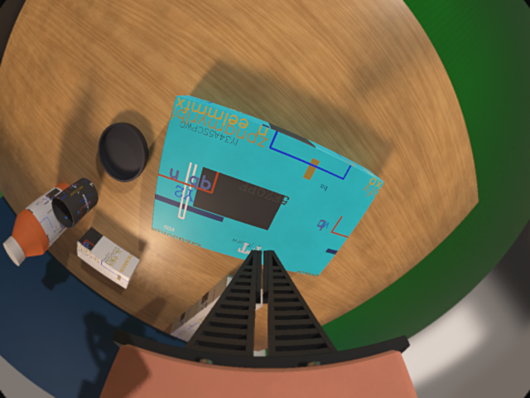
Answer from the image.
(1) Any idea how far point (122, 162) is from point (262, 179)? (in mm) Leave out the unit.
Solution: 145
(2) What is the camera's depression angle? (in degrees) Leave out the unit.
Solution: 62
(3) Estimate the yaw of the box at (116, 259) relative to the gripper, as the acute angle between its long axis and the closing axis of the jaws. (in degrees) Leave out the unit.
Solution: 37
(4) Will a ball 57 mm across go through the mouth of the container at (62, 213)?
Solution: no
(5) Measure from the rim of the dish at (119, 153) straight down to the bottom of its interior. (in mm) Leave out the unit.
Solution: 8
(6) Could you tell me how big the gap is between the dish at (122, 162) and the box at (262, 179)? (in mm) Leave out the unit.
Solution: 24
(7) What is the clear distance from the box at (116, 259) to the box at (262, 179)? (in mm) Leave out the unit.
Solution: 97
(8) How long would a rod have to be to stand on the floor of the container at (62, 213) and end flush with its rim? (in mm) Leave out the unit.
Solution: 44
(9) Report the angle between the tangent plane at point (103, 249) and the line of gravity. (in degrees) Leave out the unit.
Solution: 0
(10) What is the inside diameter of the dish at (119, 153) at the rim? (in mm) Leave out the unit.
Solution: 56
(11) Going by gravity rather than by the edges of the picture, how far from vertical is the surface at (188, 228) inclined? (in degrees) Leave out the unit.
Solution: 90
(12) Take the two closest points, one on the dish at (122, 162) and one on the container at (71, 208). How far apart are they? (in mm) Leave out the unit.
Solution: 41
